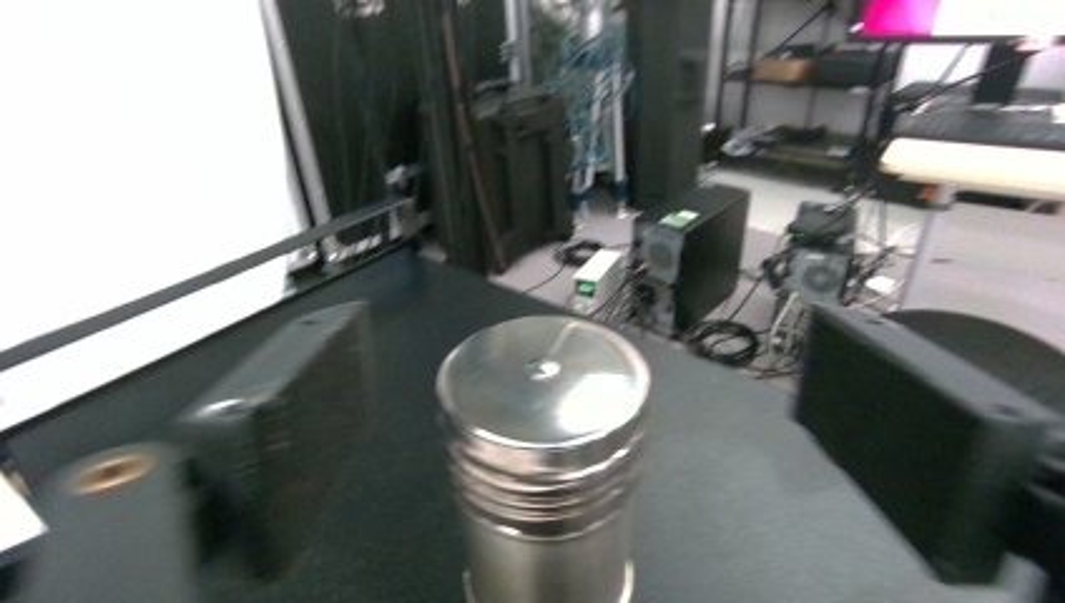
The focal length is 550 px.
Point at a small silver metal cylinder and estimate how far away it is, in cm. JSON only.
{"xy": [546, 380], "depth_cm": 10.5}
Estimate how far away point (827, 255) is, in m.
1.352
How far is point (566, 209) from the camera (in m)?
2.157
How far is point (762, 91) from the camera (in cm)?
288.9
